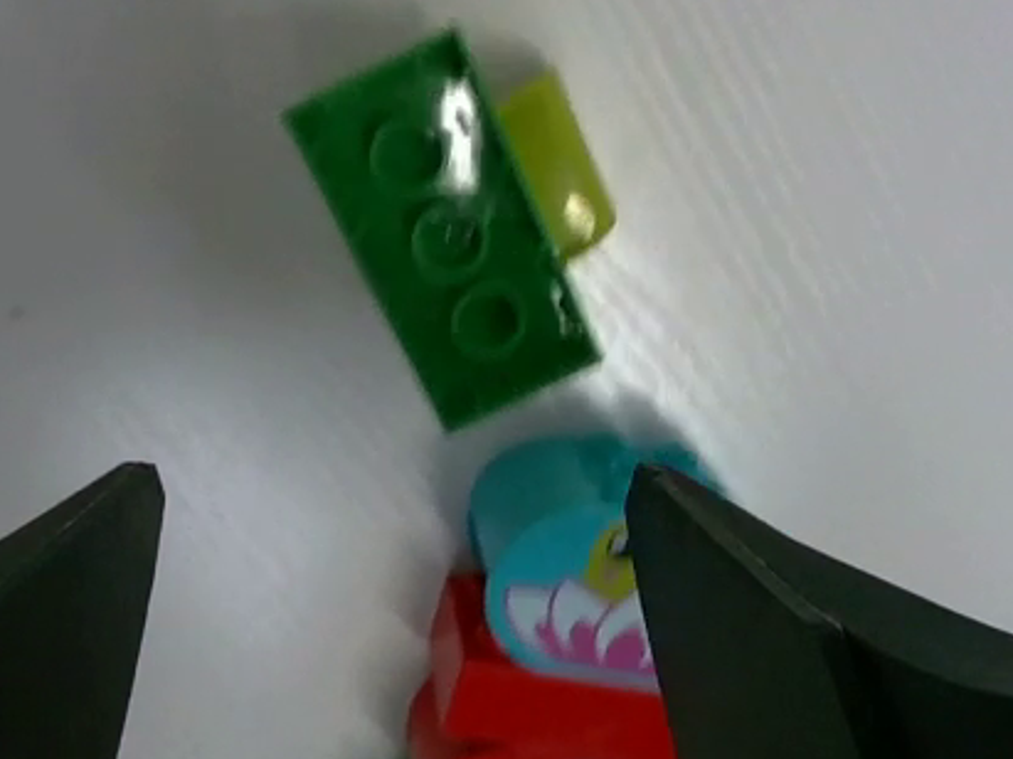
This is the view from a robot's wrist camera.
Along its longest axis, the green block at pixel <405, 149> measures 6.3 cm.
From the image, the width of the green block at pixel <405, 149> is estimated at 3.0 cm.
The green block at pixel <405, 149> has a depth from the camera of 16.0 cm.
